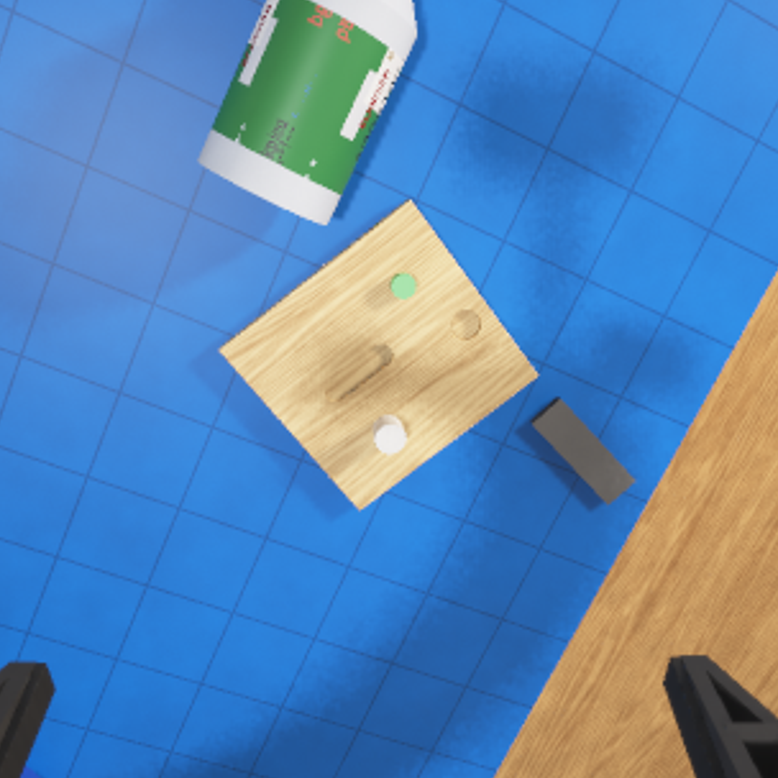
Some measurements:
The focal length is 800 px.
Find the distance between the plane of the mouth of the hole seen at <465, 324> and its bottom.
0.4 centimeters

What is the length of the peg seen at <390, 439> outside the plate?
1.6 centimeters

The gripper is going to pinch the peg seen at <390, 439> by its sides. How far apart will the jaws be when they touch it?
1.6 centimeters

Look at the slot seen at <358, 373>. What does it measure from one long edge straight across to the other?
1.2 centimeters

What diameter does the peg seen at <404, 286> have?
1.2 centimeters

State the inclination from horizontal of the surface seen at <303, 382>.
0 degrees

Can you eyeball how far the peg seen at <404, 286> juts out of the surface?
0.7 centimeters

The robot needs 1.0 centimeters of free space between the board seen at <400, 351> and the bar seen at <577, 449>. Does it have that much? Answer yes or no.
yes

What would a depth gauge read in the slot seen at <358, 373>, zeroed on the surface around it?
0.4 centimeters

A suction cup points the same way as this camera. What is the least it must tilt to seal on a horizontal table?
18 degrees

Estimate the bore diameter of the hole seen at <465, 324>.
1.6 centimeters

